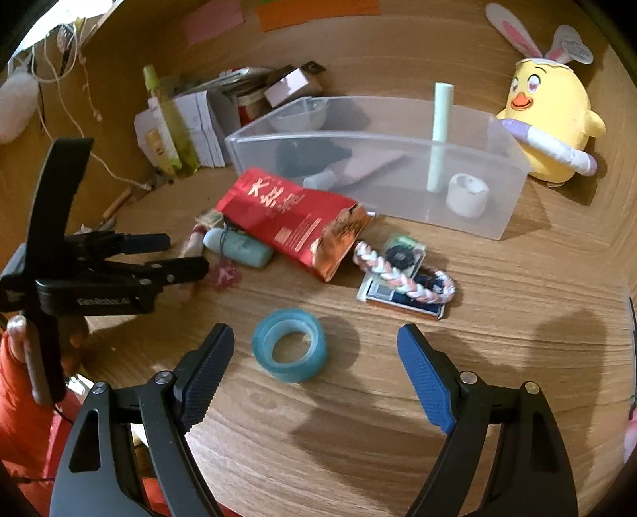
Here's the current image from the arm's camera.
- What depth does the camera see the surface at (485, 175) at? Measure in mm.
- about 131 mm
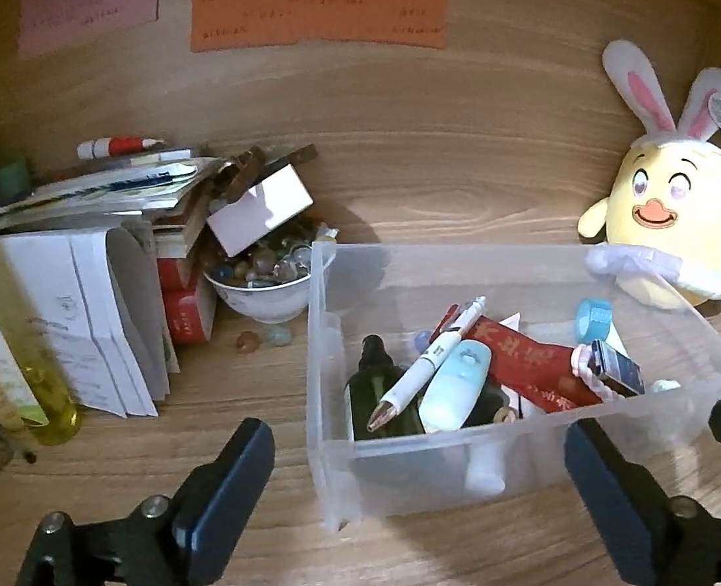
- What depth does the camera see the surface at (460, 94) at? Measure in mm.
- about 325 mm
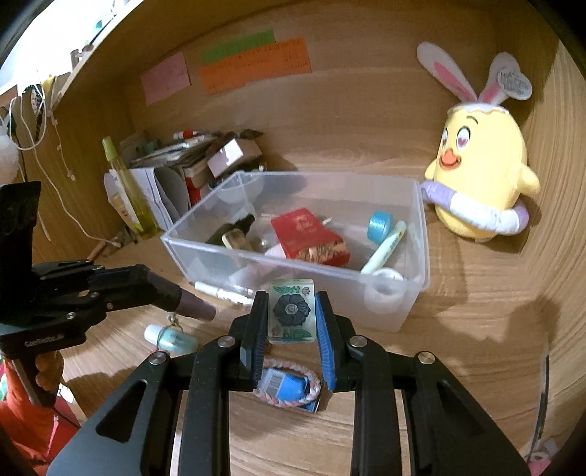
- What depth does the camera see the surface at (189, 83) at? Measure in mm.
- about 338 mm
